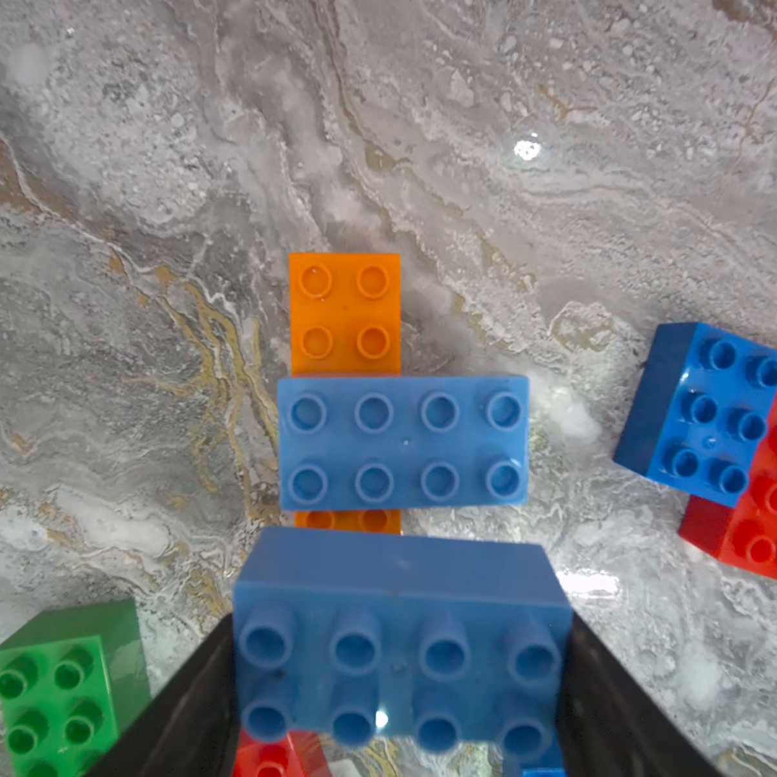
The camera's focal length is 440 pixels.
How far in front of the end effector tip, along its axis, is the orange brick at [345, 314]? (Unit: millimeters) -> Roughly 56 mm ahead of the tips.
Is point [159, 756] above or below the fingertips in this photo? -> In the photo, point [159, 756] is below the fingertips.
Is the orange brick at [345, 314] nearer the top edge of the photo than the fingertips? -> Yes.
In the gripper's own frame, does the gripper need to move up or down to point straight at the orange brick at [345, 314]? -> It's up in the gripper's frame.
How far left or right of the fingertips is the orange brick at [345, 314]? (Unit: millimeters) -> From here, 15 mm left.
